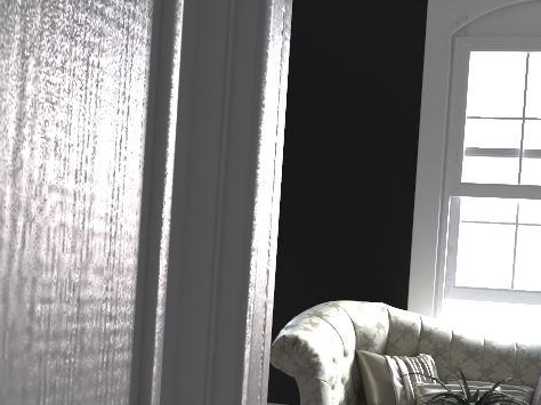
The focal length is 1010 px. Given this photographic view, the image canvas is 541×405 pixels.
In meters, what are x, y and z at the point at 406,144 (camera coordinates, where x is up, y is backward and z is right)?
(0.41, -7.28, 0.98)

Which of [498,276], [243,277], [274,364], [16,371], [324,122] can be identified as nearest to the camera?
[16,371]

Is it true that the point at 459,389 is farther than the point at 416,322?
No

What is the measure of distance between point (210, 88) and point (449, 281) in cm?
631

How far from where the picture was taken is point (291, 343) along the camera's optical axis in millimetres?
5670

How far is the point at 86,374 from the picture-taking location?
2.37ft

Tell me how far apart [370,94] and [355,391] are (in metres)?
2.32

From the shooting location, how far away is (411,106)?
7.29 meters

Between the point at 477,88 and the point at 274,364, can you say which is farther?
the point at 477,88

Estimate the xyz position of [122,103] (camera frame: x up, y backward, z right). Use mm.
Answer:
(73, -767, -109)

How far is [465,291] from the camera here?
22.9 ft

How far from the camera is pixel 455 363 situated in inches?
249

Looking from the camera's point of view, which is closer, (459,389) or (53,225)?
(53,225)

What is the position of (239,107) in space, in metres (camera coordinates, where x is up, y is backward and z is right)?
(0.08, -0.92, -0.03)

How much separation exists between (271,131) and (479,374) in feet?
18.3

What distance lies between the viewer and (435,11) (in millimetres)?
7160

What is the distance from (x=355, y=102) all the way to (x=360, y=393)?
2.25 metres

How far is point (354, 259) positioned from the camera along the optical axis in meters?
7.31

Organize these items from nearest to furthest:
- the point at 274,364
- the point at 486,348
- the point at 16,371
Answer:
the point at 16,371 → the point at 274,364 → the point at 486,348

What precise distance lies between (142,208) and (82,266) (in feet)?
0.34

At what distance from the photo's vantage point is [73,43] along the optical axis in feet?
2.28

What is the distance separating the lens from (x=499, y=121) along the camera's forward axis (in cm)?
701

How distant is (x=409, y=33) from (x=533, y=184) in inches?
55.7
